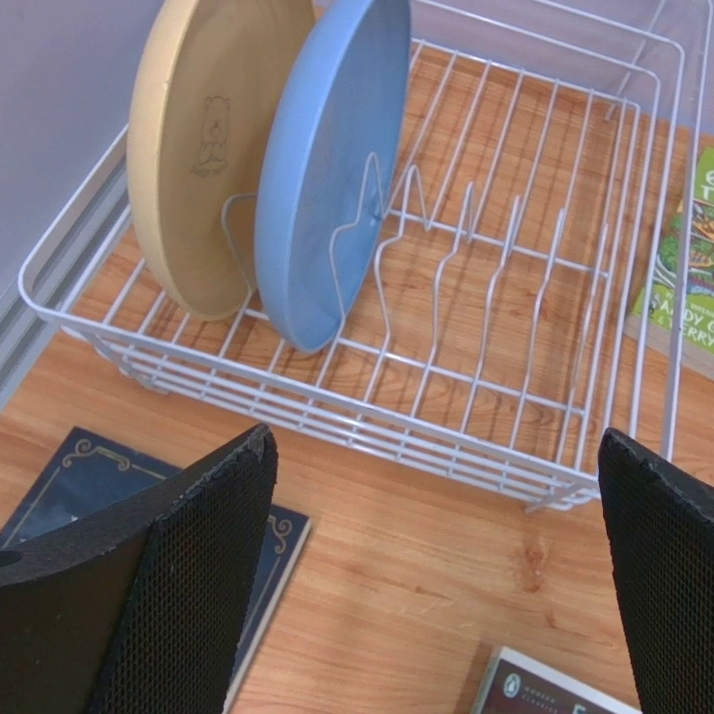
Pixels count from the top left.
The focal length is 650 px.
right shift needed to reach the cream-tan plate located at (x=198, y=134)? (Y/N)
N
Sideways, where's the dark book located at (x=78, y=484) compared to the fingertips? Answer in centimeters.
19 centimeters to the left
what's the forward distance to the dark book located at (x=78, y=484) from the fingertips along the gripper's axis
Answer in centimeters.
Approximately 9 centimeters
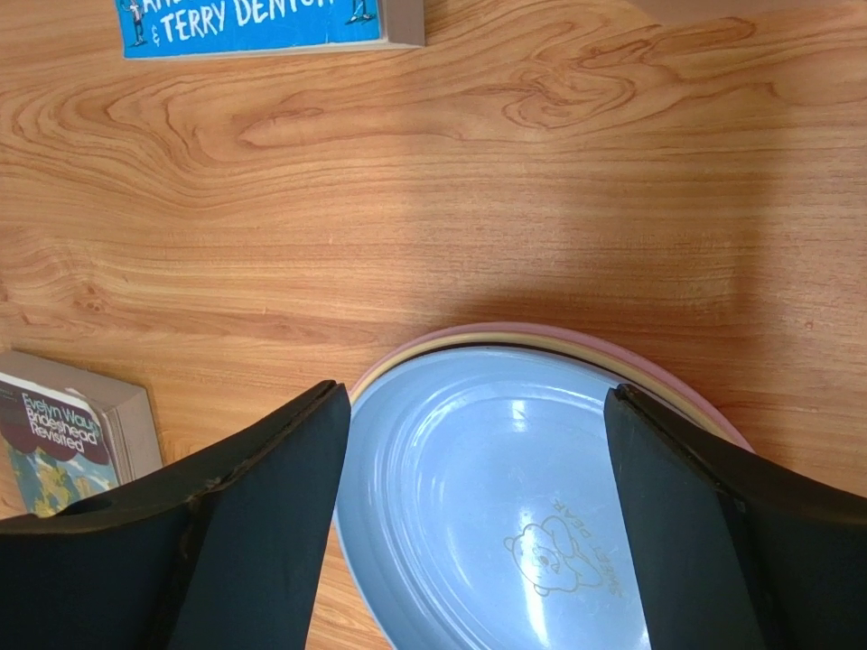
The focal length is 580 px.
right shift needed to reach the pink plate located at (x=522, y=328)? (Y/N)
Y
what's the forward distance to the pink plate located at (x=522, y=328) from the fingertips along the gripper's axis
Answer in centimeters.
Approximately 5 centimeters
